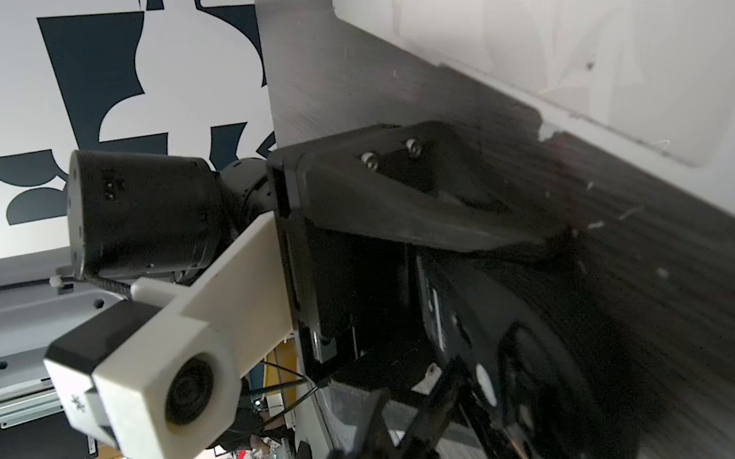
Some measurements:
**Question:** What's the camera's distance to the spot at pixel x=688, y=219? No need to be exact.
**Answer:** That's 9 cm.

**Question:** Depth to the black mouse at x=556, y=418, please. No need to be exact.
**Answer:** The black mouse at x=556, y=418 sits about 9 cm away.

**Question:** depth from camera for the spot at pixel x=630, y=99
No need to be exact.
**Answer:** Close to 9 cm.

**Question:** Less than 7 cm between the lens and the spot at pixel x=134, y=447? (Y/N)
**Answer:** N

